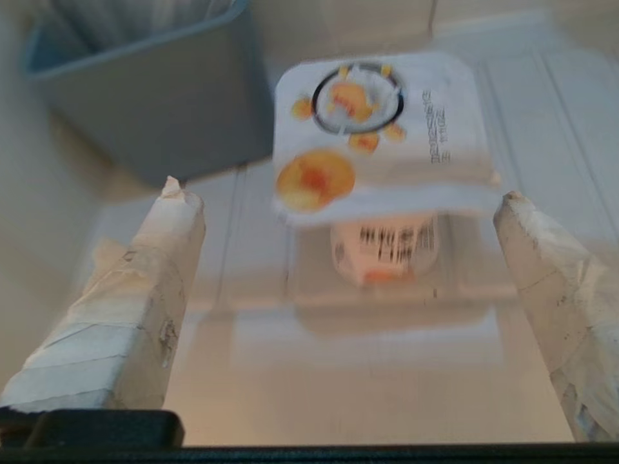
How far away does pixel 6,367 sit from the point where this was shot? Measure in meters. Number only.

0.220

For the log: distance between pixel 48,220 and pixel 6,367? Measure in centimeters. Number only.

8.3

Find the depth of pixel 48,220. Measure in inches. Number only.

9.6

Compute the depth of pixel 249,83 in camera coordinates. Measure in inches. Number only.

9.2

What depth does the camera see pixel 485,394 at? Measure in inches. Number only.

7.4

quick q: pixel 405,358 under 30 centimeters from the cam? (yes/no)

yes

